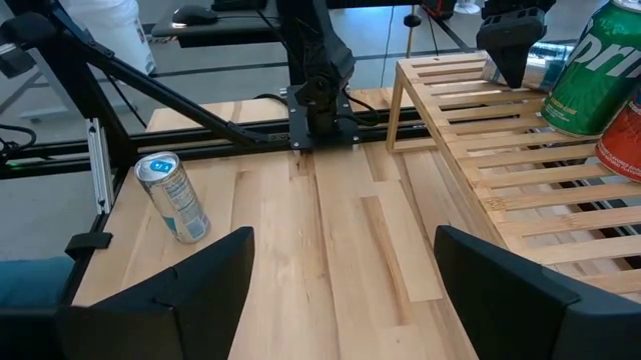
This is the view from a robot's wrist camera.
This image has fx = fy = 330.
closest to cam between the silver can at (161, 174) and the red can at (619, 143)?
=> the red can
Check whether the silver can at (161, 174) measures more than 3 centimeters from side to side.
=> yes
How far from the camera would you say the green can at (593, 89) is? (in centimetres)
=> 29.9 centimeters
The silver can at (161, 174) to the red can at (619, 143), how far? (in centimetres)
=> 46.0 centimeters
